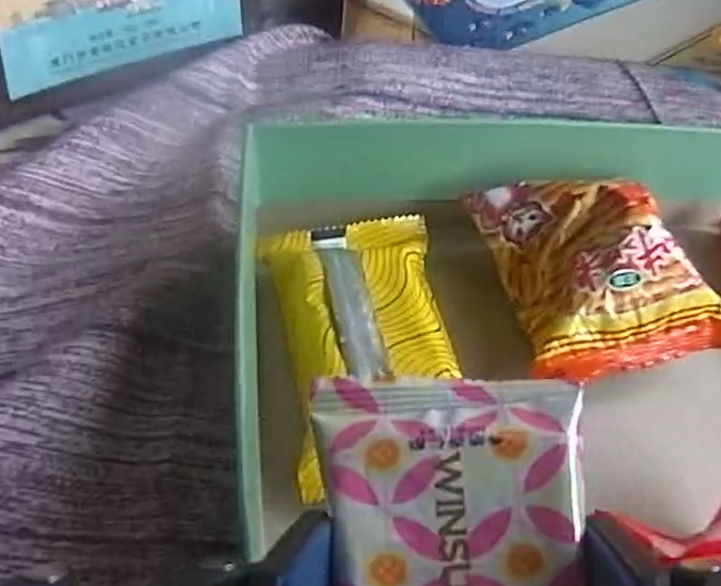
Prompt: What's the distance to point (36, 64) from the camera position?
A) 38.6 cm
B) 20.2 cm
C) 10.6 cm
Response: A

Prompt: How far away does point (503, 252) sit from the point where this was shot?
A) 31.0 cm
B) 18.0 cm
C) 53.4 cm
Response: A

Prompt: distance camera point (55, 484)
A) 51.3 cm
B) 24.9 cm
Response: B

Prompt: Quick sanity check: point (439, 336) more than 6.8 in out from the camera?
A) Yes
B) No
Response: A

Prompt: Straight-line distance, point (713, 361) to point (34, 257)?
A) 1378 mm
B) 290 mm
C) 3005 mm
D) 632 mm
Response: B

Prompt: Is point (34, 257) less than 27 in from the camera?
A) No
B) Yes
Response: B

